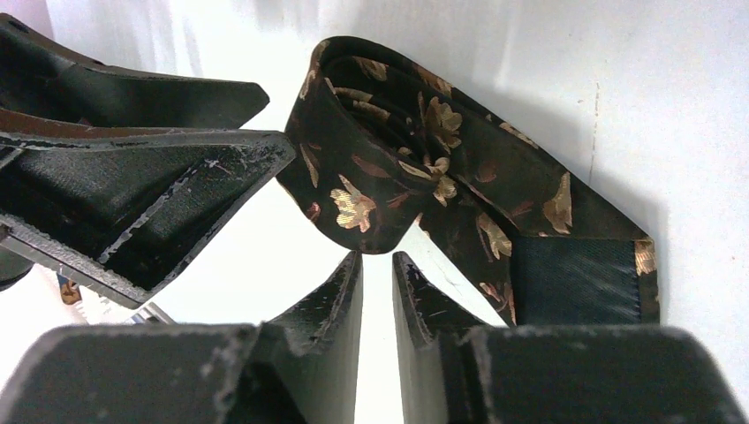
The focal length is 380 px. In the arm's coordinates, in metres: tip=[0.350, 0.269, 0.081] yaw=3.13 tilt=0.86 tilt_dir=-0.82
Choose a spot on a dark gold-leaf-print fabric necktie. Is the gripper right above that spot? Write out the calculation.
Dark gold-leaf-print fabric necktie: pixel (394, 105)
Going straight down, the gripper lands at: (455, 216)
Gap right in the image ≈ -0.034 m
Gap up in the image ≈ 0.055 m
Image right, in the arm's axes = (cos(yaw), sin(yaw)) = (cos(3.13), sin(3.13)) = (-1.000, 0.012)
Image up, in the arm's axes = (-sin(yaw), cos(yaw)) = (-0.012, -1.000)
Move = gap right · image right + gap up · image up = -0.034 · (-1.000, 0.012) + 0.055 · (-0.012, -1.000) = (0.033, -0.055) m
Target = tip + move = (0.350, 0.269) + (0.033, -0.055) = (0.383, 0.214) m
Distance to move = √(0.033² + (-0.055)²) = 0.064 m
Lined up (within 0.02 m)? 0.064 ≥ 0.02, so no
